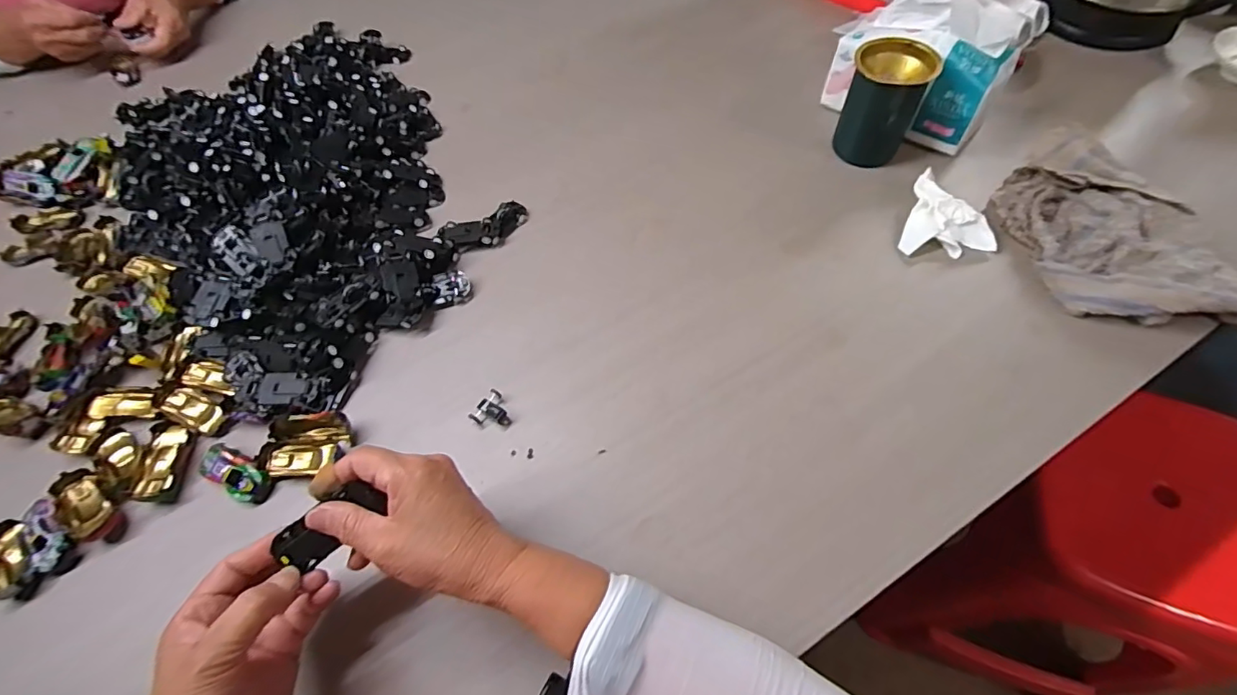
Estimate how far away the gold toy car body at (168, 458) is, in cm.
44.4
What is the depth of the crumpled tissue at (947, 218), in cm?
51.0
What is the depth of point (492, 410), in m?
0.447
